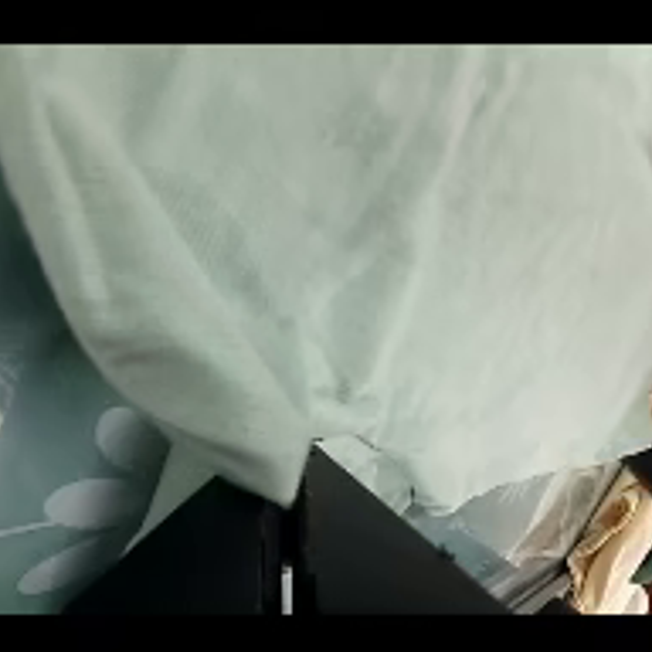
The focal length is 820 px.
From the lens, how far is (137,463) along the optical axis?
19.2 cm

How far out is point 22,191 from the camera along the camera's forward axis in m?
0.131

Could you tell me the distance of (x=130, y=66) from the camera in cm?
13.9

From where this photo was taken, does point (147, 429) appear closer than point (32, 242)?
No

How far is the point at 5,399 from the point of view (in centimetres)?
15.2

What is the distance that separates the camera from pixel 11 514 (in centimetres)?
16.8

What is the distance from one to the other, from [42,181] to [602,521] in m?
0.742

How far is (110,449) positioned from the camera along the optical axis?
0.182 metres

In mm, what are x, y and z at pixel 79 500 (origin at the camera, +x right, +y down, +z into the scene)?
(-56, 40, 183)

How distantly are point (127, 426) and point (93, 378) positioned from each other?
20mm

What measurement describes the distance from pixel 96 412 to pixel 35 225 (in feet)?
0.170

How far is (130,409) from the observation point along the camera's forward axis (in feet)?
0.591

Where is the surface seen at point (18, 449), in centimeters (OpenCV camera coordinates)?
(-6.2, 2.5, 16.1)

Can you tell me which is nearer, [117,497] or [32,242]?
[32,242]

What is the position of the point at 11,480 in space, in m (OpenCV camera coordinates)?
(-0.064, 0.032, 0.164)

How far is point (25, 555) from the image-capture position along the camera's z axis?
0.177m

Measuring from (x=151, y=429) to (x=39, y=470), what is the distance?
0.096 feet

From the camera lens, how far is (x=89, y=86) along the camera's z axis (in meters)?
0.134

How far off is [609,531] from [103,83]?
74.1 cm

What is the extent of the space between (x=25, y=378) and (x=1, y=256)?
0.027m
